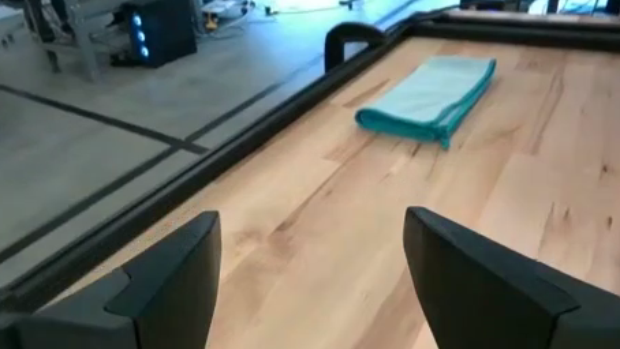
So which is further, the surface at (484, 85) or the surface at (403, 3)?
surface at (403, 3)
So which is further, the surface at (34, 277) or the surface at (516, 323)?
surface at (34, 277)
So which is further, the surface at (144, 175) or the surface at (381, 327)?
surface at (144, 175)
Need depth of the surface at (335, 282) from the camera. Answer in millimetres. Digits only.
311
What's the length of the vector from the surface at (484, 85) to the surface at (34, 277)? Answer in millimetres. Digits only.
505
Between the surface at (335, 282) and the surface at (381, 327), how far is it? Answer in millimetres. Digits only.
46
